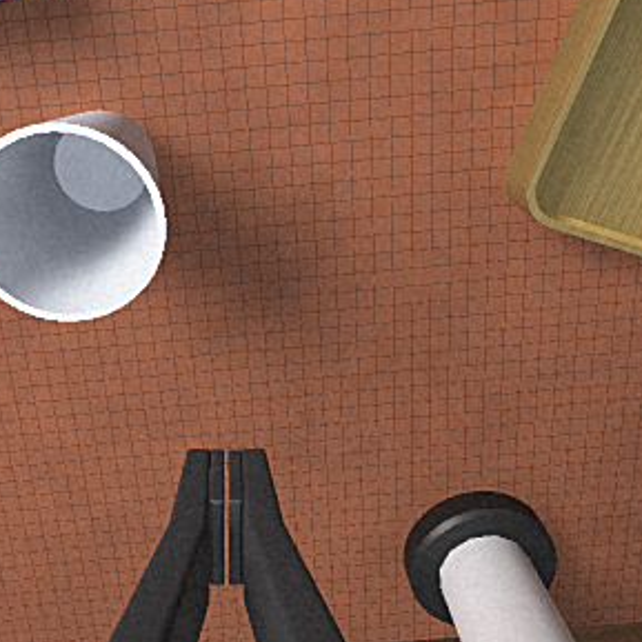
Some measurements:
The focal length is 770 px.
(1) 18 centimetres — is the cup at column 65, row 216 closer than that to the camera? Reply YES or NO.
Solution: NO
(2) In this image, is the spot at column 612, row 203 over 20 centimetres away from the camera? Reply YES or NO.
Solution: YES
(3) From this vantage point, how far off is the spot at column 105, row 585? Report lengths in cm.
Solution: About 48.7 centimetres from the camera.
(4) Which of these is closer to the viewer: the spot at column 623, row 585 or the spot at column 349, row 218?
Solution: The spot at column 349, row 218 is closest.
